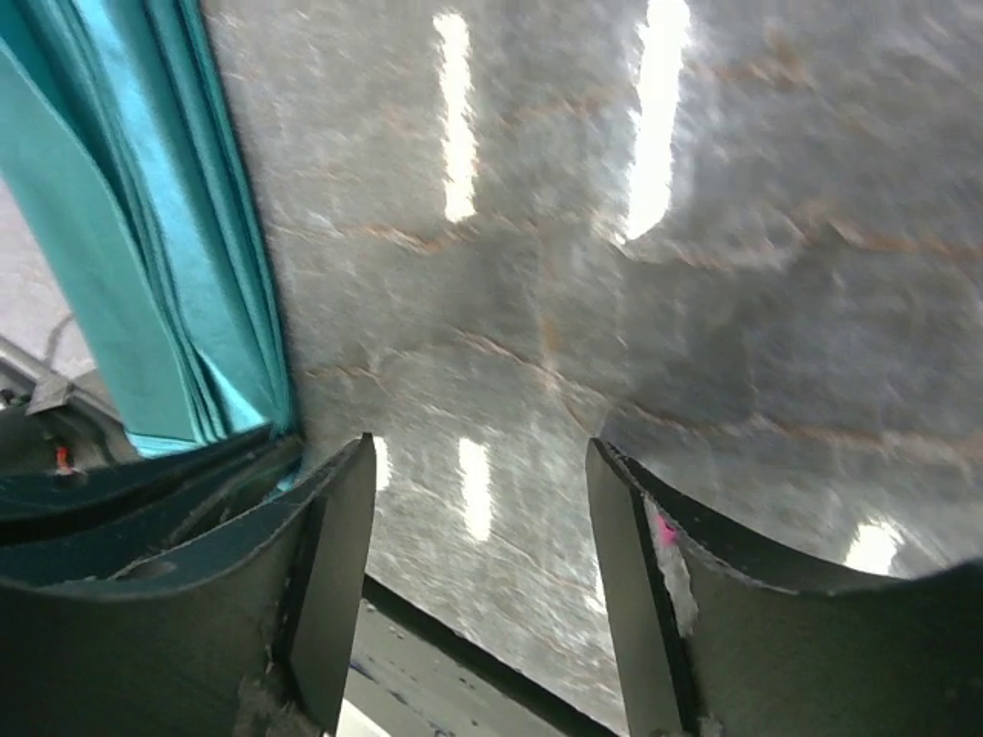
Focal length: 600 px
Q1. Is the gripper going to be short of the fabric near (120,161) even after moving 9 in in the direction it points? Write 1 for yes and 0 for no.
A1. 0

Q2. Horizontal alignment with the fabric requires moving which way, left or right?
A2. Left.

